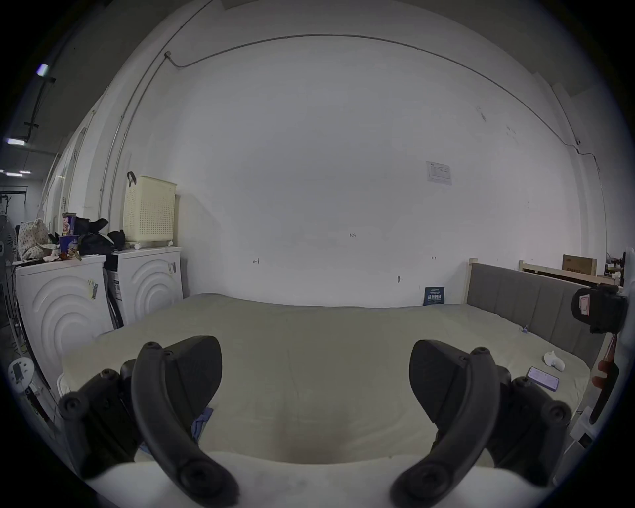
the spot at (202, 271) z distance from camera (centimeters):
127.8
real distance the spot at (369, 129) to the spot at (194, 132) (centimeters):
147.6
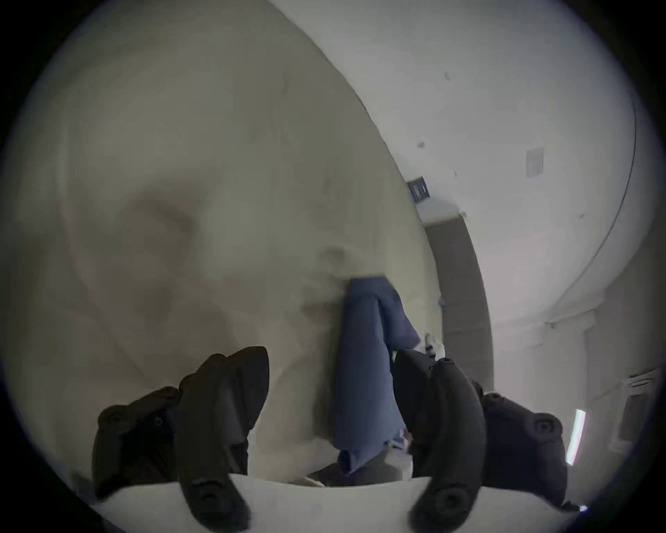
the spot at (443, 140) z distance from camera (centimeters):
82.7
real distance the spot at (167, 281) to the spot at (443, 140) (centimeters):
124.4
